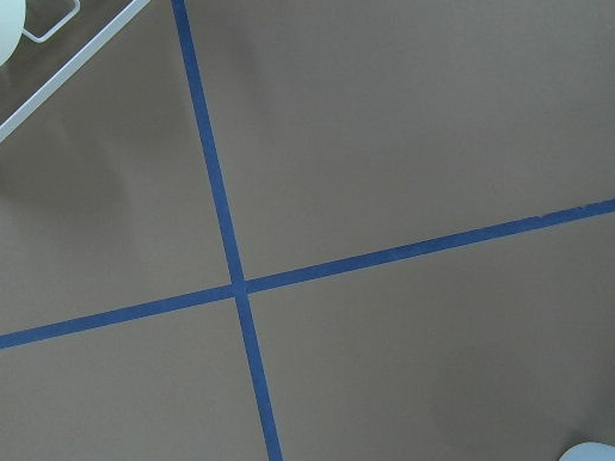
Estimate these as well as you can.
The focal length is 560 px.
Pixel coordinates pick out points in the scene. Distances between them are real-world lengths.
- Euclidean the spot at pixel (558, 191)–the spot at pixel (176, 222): 29.1 centimeters.
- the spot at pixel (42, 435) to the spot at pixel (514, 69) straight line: 45.1 centimeters.
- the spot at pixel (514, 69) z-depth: 43.1 centimeters.
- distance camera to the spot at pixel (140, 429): 40.8 centimeters.
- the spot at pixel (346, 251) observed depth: 41.9 centimeters.
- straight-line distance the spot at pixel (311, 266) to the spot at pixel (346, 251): 3.0 centimeters.
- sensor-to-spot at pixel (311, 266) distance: 41.8 centimeters.
